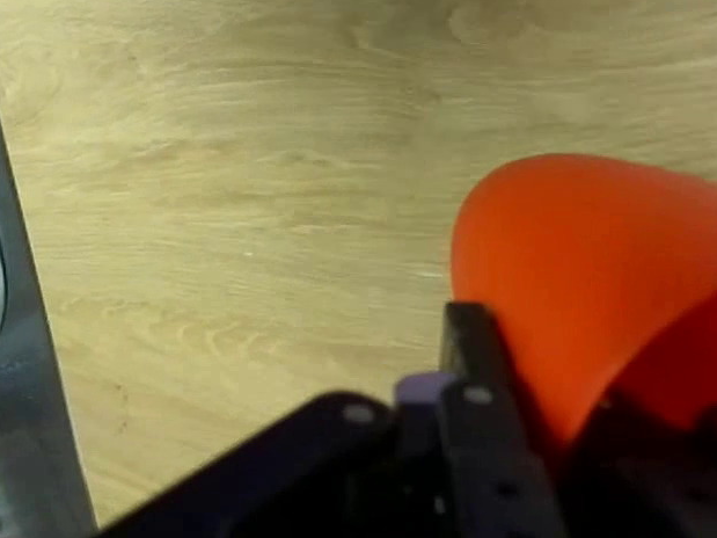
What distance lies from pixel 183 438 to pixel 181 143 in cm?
20.8

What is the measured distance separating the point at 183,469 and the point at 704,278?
51.1 cm

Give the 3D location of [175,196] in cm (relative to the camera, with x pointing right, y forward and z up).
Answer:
(-10.8, 49.6, 4.3)

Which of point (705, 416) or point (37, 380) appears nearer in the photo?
point (705, 416)

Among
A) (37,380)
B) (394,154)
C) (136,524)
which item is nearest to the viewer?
(136,524)

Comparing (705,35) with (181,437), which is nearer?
(705,35)

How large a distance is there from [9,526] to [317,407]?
80.4cm

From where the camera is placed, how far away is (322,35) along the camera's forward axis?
0.395 meters

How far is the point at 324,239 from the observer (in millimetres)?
434

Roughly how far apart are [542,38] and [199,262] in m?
0.250

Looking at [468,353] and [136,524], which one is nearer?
[136,524]

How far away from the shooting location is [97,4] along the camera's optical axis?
1.593 feet

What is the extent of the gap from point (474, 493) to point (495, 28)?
0.912 feet

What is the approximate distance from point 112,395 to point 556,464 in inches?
20.86

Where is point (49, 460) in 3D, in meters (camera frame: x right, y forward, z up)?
(-0.264, 0.712, -0.164)

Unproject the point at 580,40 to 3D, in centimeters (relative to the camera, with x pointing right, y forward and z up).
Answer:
(8.3, 32.5, 8.6)

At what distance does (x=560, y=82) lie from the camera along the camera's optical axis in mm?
335

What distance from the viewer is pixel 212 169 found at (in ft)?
1.540

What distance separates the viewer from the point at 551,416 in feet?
0.419

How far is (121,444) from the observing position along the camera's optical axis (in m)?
0.621

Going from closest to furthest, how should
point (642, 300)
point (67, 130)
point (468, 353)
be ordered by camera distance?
point (642, 300), point (468, 353), point (67, 130)

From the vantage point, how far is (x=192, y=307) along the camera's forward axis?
20.36 inches

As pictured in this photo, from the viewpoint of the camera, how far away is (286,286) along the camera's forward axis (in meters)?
0.462
